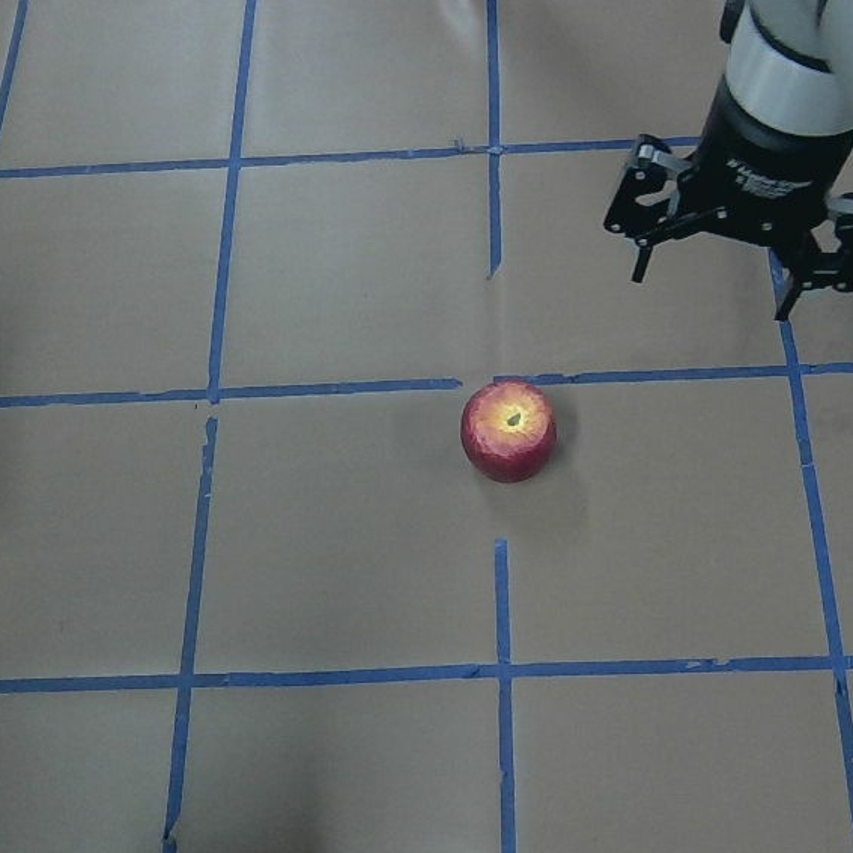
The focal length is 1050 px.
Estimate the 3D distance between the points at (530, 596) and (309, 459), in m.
0.21
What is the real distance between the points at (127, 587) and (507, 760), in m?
0.33
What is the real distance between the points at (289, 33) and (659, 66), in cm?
36.8
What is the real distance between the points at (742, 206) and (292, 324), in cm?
47.5
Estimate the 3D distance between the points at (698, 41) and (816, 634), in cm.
57.2
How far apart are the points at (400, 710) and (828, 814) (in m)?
0.31
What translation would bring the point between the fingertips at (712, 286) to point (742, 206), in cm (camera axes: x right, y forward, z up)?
-1.1, -12.0, 2.9
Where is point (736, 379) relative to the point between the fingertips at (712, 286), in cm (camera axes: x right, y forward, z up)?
6.5, 20.2, -5.6
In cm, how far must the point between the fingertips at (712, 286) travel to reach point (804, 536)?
25.5
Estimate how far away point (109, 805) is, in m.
0.76
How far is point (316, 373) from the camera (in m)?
0.90
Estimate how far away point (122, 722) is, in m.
0.79
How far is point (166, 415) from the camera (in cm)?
89.0
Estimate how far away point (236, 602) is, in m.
0.82
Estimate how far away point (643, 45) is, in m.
1.03
